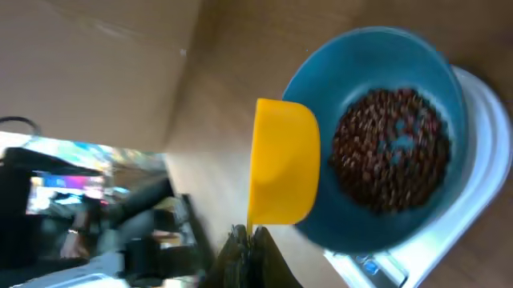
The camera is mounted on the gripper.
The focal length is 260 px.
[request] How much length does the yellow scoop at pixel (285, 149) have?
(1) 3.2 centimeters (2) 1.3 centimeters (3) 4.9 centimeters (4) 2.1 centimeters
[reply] (3) 4.9 centimeters
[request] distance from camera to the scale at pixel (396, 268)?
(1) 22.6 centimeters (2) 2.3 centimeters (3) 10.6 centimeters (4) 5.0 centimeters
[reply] (1) 22.6 centimeters
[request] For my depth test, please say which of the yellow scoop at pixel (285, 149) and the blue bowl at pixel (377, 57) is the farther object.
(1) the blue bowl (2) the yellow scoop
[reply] (1) the blue bowl
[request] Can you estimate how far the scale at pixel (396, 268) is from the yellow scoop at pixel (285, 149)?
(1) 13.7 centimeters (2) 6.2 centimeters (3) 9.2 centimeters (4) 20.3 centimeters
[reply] (4) 20.3 centimeters
